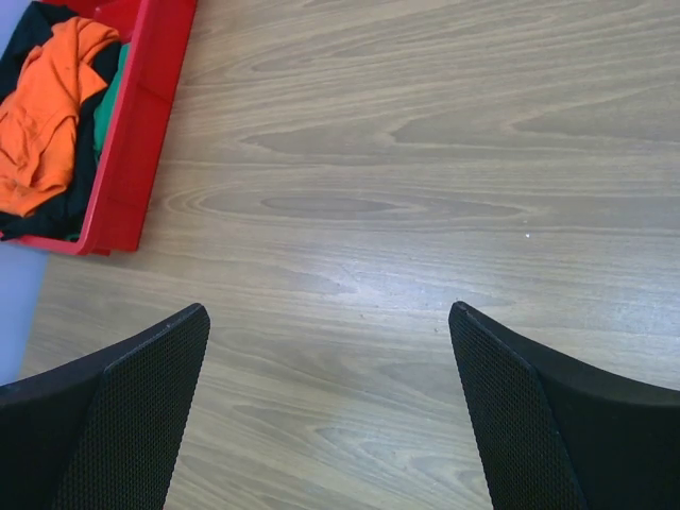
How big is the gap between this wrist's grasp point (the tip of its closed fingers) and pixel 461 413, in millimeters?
221

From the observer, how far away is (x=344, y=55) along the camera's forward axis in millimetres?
437

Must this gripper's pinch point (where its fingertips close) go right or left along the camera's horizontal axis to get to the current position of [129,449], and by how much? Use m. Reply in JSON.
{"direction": "left", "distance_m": 0.043}

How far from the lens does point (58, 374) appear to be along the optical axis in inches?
3.42

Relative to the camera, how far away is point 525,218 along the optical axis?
32.4 centimetres

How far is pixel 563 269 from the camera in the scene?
0.305 meters

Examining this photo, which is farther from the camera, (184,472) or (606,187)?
(184,472)

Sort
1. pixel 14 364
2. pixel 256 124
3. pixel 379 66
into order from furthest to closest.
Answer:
pixel 14 364 > pixel 256 124 > pixel 379 66

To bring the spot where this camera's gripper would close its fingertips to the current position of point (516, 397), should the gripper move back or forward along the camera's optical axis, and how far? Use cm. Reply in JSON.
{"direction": "back", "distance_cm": 5.6}

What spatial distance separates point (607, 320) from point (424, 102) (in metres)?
0.236

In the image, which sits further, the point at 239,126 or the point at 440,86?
the point at 239,126

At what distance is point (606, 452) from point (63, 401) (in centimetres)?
9.0

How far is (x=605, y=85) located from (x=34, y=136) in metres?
0.658

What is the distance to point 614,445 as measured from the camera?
0.059 metres

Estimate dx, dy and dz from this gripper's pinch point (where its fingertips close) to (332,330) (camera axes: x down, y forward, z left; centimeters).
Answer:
(4.8, 23.6, 0.4)

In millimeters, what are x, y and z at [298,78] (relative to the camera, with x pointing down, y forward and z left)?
(-199, 462, 50)

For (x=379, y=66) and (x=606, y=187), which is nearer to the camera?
(x=606, y=187)

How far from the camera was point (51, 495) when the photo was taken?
72 millimetres

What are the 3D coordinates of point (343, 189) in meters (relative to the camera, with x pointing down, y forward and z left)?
(-0.066, 0.407, -0.001)

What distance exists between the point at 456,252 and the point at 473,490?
0.594 ft

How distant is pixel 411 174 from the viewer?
0.376 meters

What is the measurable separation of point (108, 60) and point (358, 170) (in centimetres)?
44.0

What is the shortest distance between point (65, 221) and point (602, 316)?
596 millimetres

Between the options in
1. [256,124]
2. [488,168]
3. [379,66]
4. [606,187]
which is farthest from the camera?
[256,124]

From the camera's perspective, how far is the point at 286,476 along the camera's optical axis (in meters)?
0.381

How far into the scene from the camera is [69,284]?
0.599 metres

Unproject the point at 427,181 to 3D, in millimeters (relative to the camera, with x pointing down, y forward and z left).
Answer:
(-67, 367, -75)
